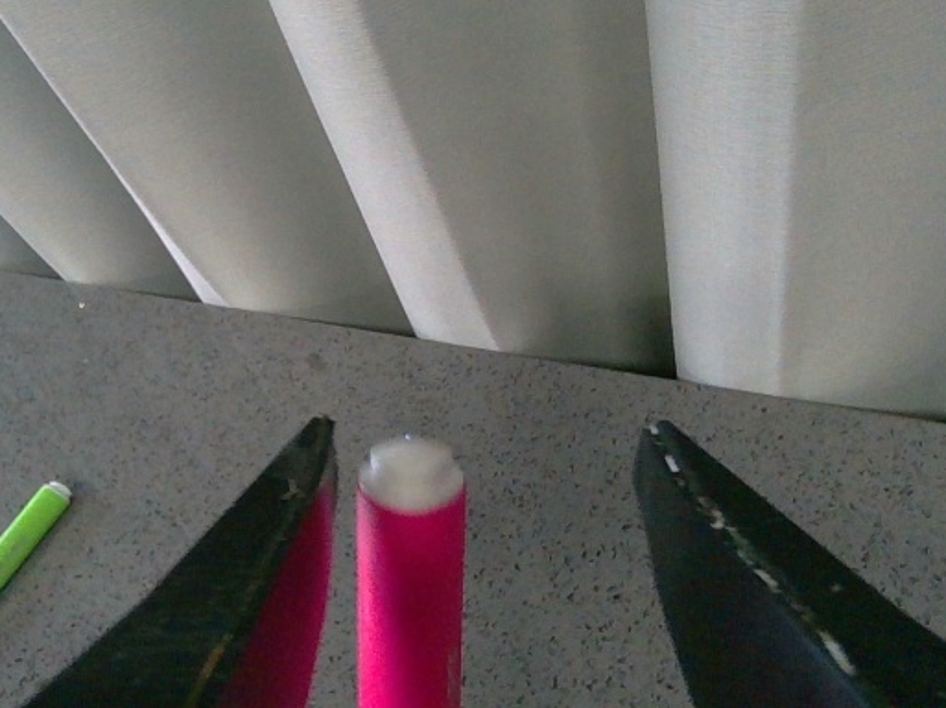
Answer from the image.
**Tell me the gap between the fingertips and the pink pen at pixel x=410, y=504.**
0.012 m.

